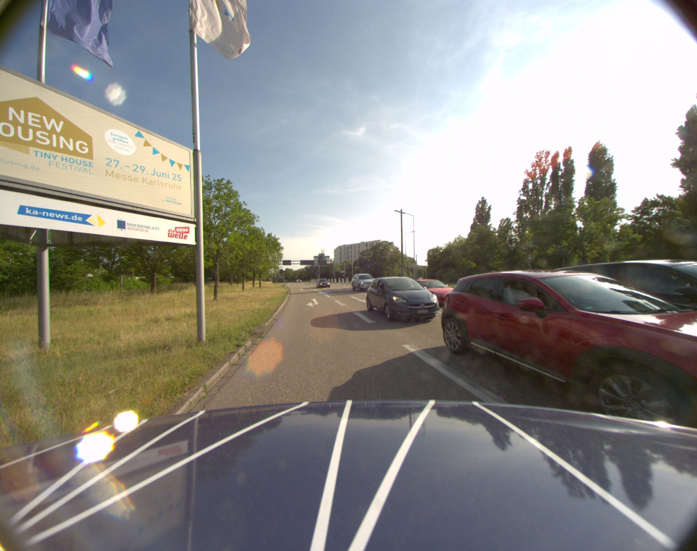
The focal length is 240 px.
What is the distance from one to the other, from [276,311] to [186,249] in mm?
7019

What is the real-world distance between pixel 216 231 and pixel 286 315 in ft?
30.9

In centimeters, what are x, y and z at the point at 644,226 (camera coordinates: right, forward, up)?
(4469, 3716, 790)

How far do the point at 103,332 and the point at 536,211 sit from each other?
75.2 m

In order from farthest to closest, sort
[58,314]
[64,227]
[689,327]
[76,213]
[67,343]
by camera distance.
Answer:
[58,314]
[67,343]
[76,213]
[64,227]
[689,327]

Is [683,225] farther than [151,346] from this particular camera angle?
Yes

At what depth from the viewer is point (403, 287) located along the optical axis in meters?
9.79

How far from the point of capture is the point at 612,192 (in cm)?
4311

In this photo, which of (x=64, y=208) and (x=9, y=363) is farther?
(x=9, y=363)

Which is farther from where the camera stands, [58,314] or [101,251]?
[58,314]

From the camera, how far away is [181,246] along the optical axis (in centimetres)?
516

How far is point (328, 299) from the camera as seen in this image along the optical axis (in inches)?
731

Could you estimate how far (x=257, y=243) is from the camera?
106ft

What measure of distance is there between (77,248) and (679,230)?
6375 cm

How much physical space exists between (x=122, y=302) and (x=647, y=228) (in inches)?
2677

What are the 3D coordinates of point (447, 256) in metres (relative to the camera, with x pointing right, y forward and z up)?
(24.18, 60.33, 5.39)

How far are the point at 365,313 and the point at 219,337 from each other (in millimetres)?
5793

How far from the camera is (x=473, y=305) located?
4.07m

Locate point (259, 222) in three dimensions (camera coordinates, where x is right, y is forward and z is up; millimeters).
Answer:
(-7218, 19590, 4450)

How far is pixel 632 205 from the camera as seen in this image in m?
39.7

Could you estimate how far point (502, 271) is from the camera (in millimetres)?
41270

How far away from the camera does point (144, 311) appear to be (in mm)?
12276

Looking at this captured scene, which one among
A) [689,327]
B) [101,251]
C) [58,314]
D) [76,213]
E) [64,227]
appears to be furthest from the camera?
[58,314]
